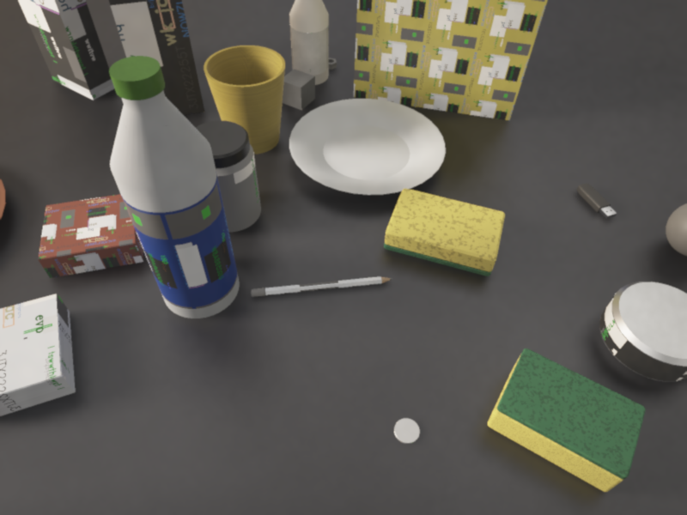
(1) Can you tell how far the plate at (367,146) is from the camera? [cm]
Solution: Roughly 62cm from the viewpoint.
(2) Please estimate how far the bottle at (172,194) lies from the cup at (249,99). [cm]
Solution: It's about 23cm.
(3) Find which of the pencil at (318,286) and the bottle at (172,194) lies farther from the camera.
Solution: That would be the pencil.
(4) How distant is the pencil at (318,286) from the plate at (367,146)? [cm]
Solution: Somewhere around 22cm.
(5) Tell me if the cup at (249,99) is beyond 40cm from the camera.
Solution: Yes.
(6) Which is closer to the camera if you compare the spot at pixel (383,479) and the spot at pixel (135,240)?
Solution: The spot at pixel (383,479) is the nearer one.
